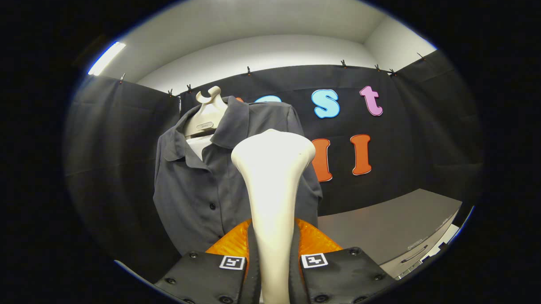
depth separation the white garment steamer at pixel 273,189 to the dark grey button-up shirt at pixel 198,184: 17.4 centimeters
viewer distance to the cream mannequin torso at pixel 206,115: 32.9 centimeters
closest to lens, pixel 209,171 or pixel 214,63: pixel 209,171
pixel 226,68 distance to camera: 109.0 centimeters
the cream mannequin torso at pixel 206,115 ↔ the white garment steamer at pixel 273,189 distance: 30.8 centimeters
